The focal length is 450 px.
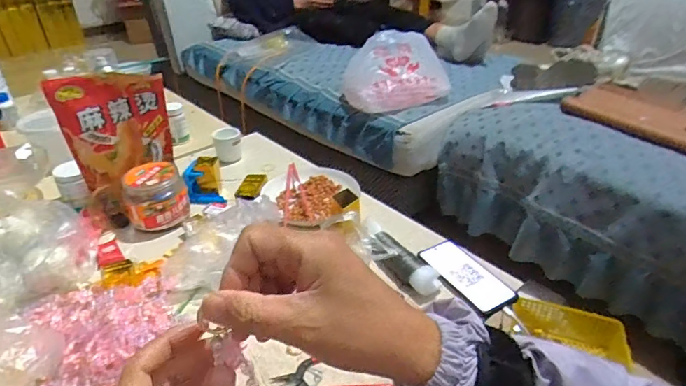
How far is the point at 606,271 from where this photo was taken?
1108mm

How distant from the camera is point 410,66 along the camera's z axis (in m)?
1.42

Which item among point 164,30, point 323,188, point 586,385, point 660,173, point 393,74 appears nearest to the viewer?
point 586,385

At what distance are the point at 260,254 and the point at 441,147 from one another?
3.873ft

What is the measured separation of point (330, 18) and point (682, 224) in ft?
5.53

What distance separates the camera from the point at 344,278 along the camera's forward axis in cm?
25.4

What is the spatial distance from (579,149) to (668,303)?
16.09 inches

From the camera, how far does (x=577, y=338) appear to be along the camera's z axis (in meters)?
1.17

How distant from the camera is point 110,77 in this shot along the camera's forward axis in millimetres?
809

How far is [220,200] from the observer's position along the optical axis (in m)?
0.91

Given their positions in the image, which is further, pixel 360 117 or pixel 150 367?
pixel 360 117

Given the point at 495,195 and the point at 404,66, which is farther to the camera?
the point at 404,66

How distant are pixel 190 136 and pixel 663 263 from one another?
3.823ft

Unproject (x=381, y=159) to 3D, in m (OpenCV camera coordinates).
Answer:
(0.122, -0.104, 1.403)

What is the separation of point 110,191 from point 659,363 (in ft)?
4.28

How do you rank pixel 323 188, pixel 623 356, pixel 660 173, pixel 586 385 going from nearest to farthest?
1. pixel 586 385
2. pixel 323 188
3. pixel 660 173
4. pixel 623 356

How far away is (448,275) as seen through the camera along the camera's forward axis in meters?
0.71

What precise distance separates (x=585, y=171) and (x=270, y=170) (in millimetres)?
765

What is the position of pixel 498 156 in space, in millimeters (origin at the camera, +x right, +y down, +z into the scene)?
(432, -100, 1246)

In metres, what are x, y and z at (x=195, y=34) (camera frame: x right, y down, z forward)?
(-0.739, -0.795, 2.246)

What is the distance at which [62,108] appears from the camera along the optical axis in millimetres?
774

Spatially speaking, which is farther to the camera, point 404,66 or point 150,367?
point 404,66

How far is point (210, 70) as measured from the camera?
2086 mm
